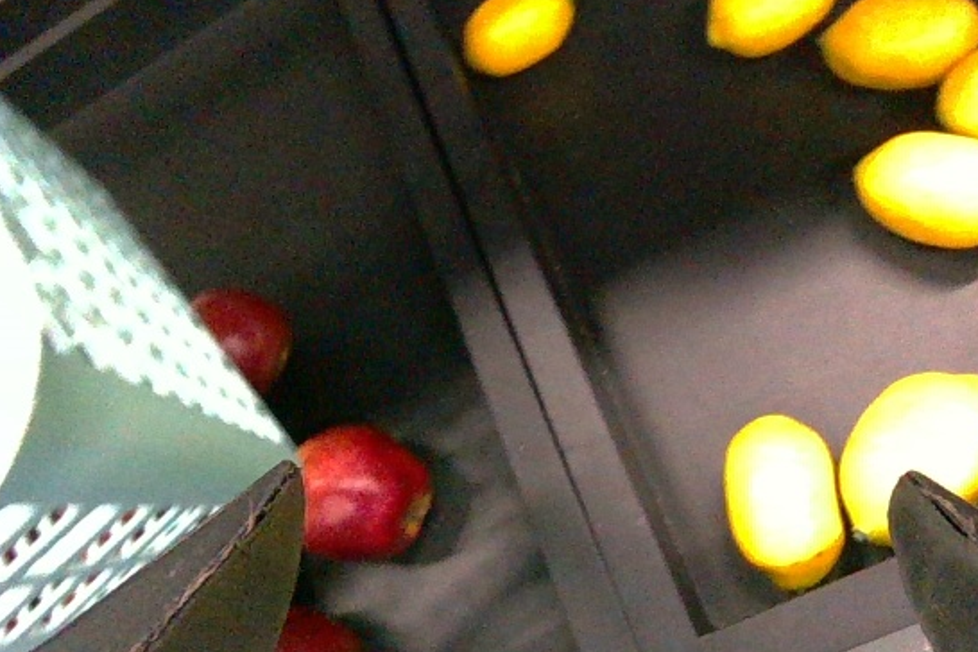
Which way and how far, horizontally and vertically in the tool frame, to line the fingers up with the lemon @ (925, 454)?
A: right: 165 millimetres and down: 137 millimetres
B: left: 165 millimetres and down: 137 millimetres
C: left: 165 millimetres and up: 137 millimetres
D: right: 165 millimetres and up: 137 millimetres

A: right: 165 millimetres and down: 137 millimetres

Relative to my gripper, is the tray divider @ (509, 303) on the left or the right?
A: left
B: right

A: left

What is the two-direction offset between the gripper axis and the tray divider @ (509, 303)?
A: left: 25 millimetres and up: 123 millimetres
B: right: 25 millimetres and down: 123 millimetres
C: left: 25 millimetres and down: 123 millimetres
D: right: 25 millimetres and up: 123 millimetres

C: left: 25 millimetres and down: 123 millimetres

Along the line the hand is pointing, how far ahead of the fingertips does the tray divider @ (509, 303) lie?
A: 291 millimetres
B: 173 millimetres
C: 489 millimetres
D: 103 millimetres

A: 291 millimetres

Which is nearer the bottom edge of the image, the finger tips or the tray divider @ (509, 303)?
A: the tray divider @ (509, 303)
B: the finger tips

B: the finger tips

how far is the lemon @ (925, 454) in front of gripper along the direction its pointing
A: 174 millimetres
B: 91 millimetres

A: 174 millimetres

